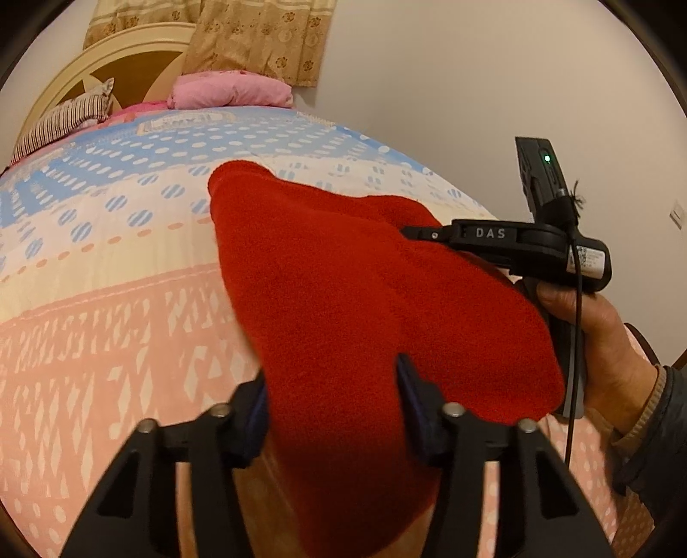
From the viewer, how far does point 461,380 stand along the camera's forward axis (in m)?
0.11

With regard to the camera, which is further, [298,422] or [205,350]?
[205,350]

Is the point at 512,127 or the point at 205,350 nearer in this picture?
the point at 205,350

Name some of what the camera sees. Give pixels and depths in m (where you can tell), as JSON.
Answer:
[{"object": "patterned bed", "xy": [107, 301]}, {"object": "pink pillow", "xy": [232, 90], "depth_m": 0.769}, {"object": "striped pillow", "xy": [65, 122]}, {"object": "red knitted garment", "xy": [344, 309], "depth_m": 0.112}]

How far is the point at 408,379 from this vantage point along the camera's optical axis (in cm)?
9.2

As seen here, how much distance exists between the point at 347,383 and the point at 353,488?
3.8 cm

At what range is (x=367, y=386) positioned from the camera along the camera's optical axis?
0.295 ft

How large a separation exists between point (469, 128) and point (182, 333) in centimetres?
151.0

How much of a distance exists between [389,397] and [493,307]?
0.10 metres

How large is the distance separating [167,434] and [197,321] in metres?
0.10

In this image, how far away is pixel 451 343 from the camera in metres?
0.12

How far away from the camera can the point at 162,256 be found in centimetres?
17.9

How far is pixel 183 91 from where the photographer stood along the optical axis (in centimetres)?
68.3

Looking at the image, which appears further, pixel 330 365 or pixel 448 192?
pixel 448 192

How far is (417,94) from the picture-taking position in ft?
3.98

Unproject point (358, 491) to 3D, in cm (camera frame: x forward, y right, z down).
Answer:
(6.9, 0.8, 6.6)

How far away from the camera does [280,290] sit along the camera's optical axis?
11.4 cm

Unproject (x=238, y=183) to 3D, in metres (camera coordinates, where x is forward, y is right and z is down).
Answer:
(0.175, -0.072, -0.082)
